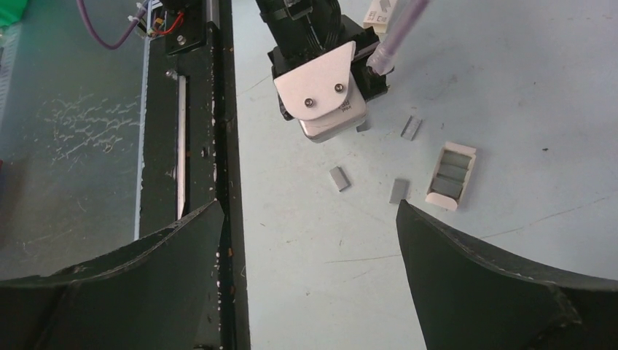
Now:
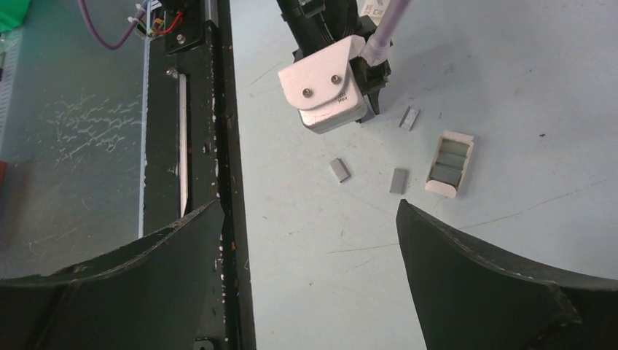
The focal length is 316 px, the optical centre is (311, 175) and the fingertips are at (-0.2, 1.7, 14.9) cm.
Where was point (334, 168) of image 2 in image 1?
[334, 177]
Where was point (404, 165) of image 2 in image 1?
[405, 175]
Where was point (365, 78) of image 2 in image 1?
[368, 86]
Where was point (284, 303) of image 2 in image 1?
[280, 312]
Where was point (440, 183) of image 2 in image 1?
[441, 195]
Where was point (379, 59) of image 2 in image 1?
[386, 68]
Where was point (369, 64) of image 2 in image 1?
[378, 73]
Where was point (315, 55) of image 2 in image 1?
[314, 62]
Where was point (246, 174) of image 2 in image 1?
[245, 180]
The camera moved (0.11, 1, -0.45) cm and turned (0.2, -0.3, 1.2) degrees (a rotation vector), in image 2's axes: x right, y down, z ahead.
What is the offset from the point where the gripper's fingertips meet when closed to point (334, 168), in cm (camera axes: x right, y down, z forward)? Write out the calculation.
Match in image 1: (334, 177)
Lens distortion: small, but there's too little parallax to triangulate reliably
Depth: about 35.5 cm
Right of the camera = (x - centre x) * depth / focal length = (334 - 311) * 35.5 / 316 = 2.6 cm
Down from the camera = (y - centre y) * depth / focal length = (168 - 175) * 35.5 / 316 = -0.8 cm
From the fingertips = (right, down, depth) - fingertips = (2.6, -0.8, 35.5) - (-0.2, 1.7, 14.9) = (2.8, -2.5, 20.6) cm
Between the fingers? no
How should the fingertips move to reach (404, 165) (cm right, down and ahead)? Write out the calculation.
Match in image 1: (405, 175)
Lens distortion: small
With the camera's turn undone = (405, 175) rotated by (-0.2, 0.3, -1.2) degrees = (407, 174)
Shift in y = 174 - 165 = 9 px, too small to triangulate
Depth: about 33.5 cm
Right of the camera = (x - centre x) * depth / focal length = (404 - 311) * 33.5 / 316 = 9.9 cm
Down from the camera = (y - centre y) * depth / focal length = (165 - 175) * 33.5 / 316 = -1.1 cm
From the fingertips = (right, down, depth) - fingertips = (9.9, -1.1, 33.5) - (-0.2, 1.7, 14.9) = (10.1, -2.8, 18.6) cm
Between the fingers? no
